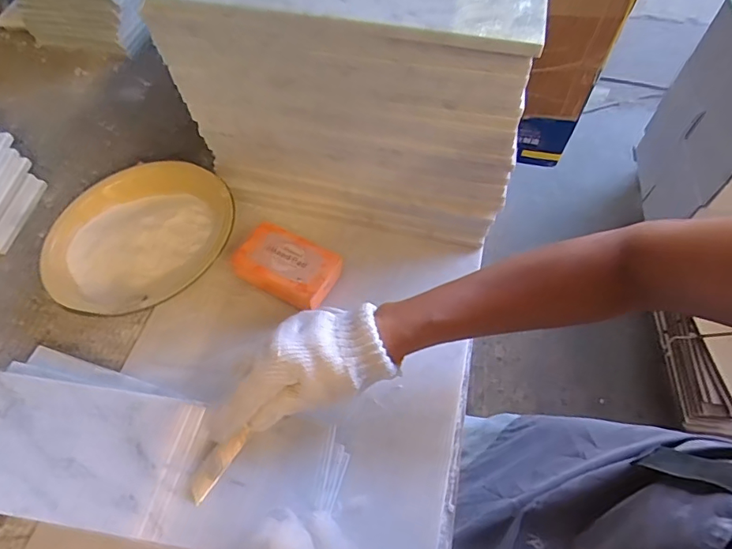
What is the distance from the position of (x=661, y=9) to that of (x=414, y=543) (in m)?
2.154

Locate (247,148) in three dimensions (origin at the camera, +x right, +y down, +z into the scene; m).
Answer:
(-0.121, -0.129, 0.495)

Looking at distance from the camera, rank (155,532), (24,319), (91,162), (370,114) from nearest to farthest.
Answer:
(155,532) < (370,114) < (24,319) < (91,162)

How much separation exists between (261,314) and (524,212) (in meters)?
1.314

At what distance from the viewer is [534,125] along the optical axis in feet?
1.737

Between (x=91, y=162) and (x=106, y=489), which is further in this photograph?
(x=91, y=162)

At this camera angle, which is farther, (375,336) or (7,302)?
(7,302)

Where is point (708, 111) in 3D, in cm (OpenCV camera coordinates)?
(79.5, -37.7, 114.6)

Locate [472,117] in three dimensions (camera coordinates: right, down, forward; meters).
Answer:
(0.089, -0.131, 0.409)

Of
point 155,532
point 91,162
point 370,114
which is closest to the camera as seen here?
point 155,532

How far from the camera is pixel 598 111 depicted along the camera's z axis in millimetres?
1628

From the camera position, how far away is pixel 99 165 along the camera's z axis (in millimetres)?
604

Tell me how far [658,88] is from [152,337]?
1897 millimetres

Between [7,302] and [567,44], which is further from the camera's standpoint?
[7,302]

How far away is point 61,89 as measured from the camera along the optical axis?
684 mm

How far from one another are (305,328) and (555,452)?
0.316m

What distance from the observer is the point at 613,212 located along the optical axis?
1571mm

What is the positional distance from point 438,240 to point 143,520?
1.193 feet

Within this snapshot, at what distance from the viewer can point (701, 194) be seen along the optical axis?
1279mm

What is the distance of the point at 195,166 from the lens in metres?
0.521

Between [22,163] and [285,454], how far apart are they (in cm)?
47.9

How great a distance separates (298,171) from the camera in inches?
19.84

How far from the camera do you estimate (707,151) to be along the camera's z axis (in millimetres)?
1205
